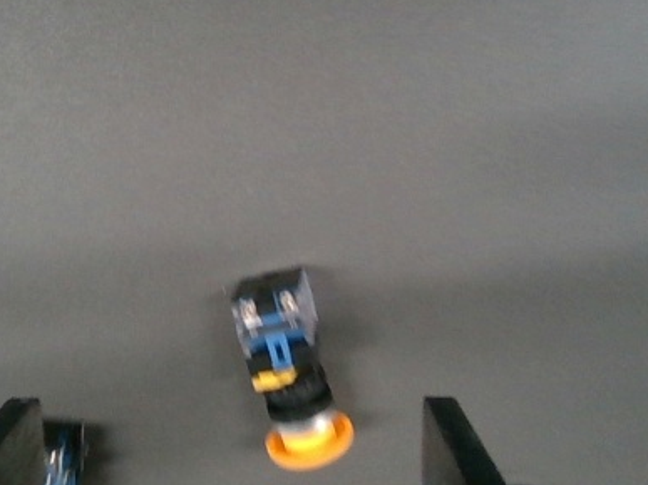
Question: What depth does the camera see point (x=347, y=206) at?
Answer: 28.8 cm.

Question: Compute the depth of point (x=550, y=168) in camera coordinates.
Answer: 28.6 cm.

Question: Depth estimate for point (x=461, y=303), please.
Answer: 30.0 cm.

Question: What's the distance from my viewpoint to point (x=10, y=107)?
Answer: 27.5 cm.

